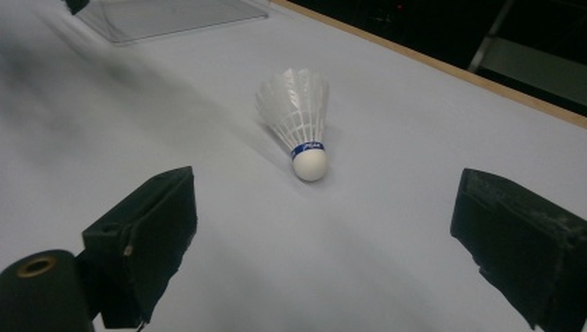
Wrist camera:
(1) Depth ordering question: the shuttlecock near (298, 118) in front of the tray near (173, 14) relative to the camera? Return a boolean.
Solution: true
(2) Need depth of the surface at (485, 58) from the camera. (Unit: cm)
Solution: 133.7 cm
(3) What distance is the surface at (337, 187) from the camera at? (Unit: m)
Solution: 0.229 m
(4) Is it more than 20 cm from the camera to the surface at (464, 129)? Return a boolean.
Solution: true
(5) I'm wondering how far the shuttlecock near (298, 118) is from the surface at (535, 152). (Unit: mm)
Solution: 244 mm
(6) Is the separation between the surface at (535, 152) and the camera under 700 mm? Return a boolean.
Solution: true
